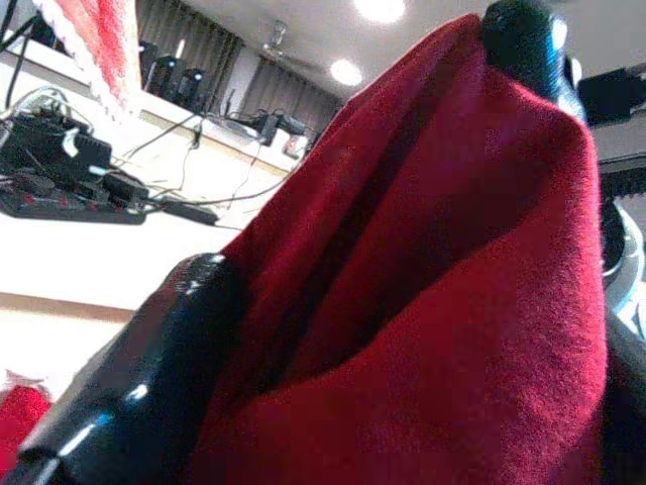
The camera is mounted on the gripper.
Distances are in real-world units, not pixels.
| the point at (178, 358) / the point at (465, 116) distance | 6.8cm |
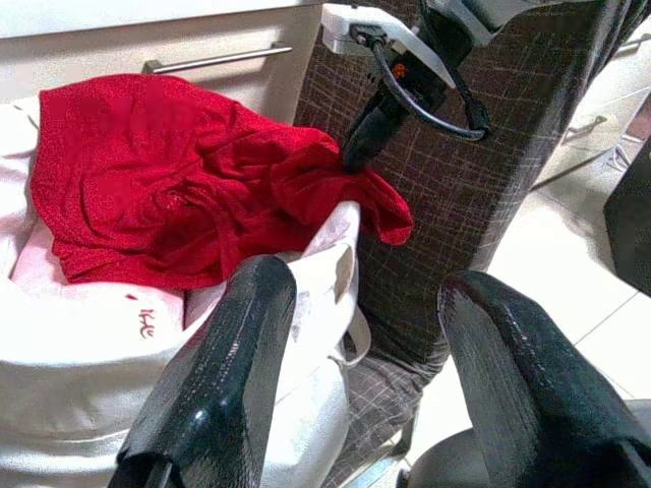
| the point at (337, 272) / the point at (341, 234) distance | 2.9cm |
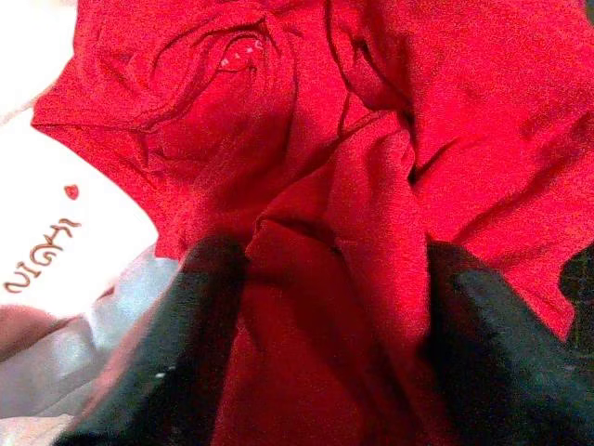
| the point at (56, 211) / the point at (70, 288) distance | 4.8cm |
